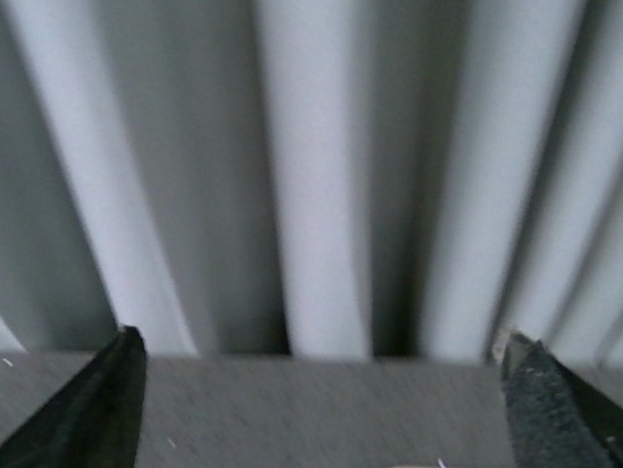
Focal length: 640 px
**Question:** Would the surface at x=561, y=435 be farther from the viewpoint than the surface at x=102, y=111?
**Answer:** no

**Question:** Is the camera more than 90 centimetres away from the surface at x=306, y=451?
**Answer:** no

**Question:** What's the camera depth reading for the surface at x=515, y=319? Use a full sentence.
**Answer:** Seen from the camera, the surface at x=515, y=319 lies at a depth of 44.8 centimetres.

**Question:** Depth estimate for the surface at x=295, y=376, please. Use a full sentence.
**Answer:** The surface at x=295, y=376 lies at roughly 47.5 centimetres from the camera.

**Question:** The surface at x=474, y=372 is how far from the camera? Use a full sentence.
**Answer:** In this image, the depth of the surface at x=474, y=372 is roughly 48.0 centimetres.

**Question:** distance the surface at x=295, y=376 and the surface at x=614, y=316
Use a full sentence.
**Answer:** Measured in 3D, the distance from the surface at x=295, y=376 to the surface at x=614, y=316 is 22.2 centimetres.

**Question:** What's the distance from my viewpoint to the surface at x=614, y=316? Use a full sentence.
**Answer:** The camera depth at the surface at x=614, y=316 is 43.7 centimetres.

